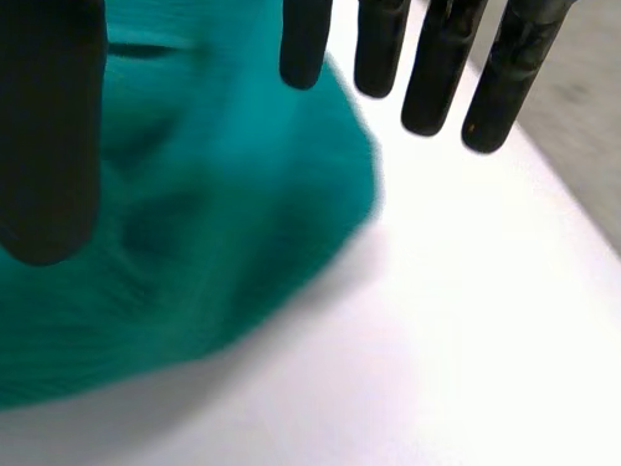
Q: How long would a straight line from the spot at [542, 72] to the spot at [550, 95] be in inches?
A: 1.1
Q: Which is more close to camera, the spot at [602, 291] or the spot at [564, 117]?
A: spot at [602, 291]
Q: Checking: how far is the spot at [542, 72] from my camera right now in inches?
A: 23.1
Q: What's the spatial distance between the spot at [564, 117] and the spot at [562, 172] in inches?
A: 2.6
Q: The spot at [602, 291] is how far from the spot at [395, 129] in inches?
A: 10.9
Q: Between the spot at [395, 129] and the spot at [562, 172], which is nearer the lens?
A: spot at [395, 129]
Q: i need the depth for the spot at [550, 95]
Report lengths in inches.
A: 23.1
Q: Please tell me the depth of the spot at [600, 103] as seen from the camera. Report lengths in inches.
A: 22.0
